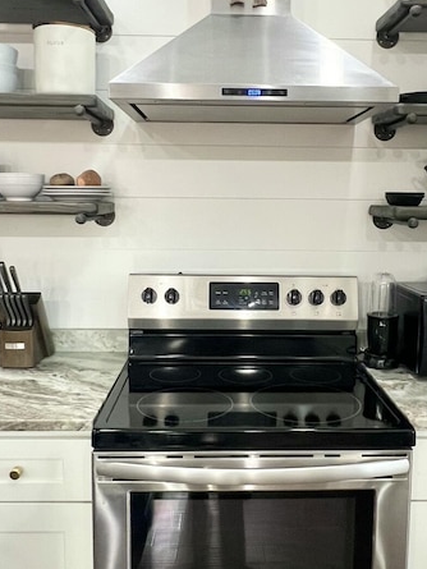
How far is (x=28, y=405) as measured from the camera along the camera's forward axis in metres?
1.65

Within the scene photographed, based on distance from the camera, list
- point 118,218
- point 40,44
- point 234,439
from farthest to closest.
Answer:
point 118,218 > point 40,44 > point 234,439

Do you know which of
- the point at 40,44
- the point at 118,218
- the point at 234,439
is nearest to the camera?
the point at 234,439

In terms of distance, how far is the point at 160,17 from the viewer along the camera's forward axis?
207cm

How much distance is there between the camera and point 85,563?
1.60m

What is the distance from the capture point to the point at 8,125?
83.3 inches

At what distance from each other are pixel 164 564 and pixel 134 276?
874mm

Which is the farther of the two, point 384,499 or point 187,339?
point 187,339

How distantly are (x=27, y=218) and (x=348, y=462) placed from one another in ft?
4.54

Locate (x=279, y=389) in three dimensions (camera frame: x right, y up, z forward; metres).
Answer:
(0.20, -0.32, 1.81)

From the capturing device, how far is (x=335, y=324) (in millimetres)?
1999

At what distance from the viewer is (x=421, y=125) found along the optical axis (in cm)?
207

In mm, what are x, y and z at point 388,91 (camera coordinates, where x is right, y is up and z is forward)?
(470, 520, 1582)

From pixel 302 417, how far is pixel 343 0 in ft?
4.72

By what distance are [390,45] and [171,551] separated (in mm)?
1758

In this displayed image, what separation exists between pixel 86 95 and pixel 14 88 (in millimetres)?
268

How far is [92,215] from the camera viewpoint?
1.96m

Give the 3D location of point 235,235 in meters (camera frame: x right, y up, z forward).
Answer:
(0.08, 0.18, 2.17)

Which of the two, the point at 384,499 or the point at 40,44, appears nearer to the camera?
the point at 384,499

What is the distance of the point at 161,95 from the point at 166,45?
187 mm

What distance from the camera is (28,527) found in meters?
1.59

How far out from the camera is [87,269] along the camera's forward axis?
2.19m

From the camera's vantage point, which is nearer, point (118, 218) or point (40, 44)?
point (40, 44)
